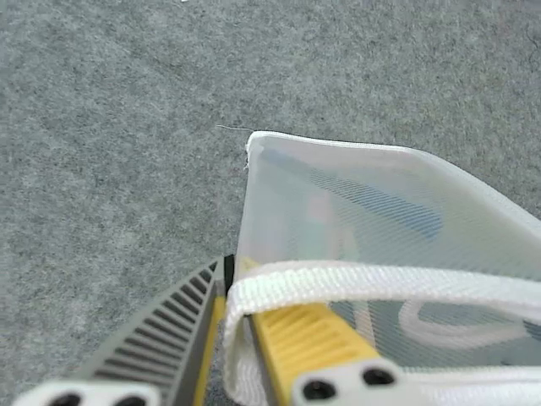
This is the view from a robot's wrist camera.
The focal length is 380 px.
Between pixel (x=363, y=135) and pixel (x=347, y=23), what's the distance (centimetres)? 9.0cm
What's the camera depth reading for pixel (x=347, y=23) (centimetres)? 30.6cm
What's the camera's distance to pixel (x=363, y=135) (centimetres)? 30.3cm
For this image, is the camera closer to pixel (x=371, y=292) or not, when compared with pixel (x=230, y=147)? yes
